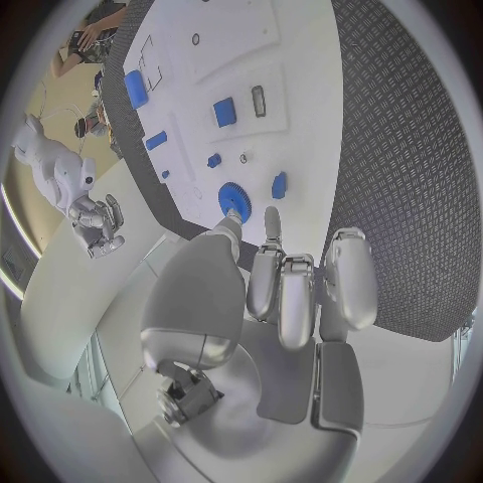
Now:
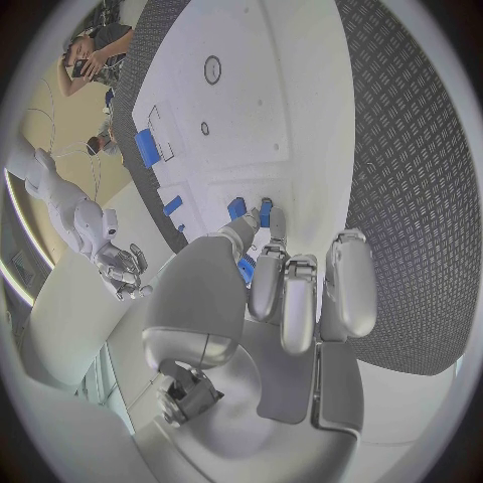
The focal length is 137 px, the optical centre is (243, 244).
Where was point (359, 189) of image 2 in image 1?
[353, 69]
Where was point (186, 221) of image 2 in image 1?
[171, 165]
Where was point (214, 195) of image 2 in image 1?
[201, 111]
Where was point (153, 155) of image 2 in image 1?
[140, 93]
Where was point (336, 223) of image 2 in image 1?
[335, 103]
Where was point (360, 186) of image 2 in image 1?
[354, 66]
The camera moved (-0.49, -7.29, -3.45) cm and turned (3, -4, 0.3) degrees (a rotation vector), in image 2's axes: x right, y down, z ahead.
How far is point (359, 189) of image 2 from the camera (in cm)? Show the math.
In image 1: (353, 69)
Lens distortion: too large to triangulate
Depth by eye ≈ 8.5 cm
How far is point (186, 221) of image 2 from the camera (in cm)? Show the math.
In image 1: (171, 165)
Lens distortion: too large to triangulate
Depth by eye ≈ 28.3 cm
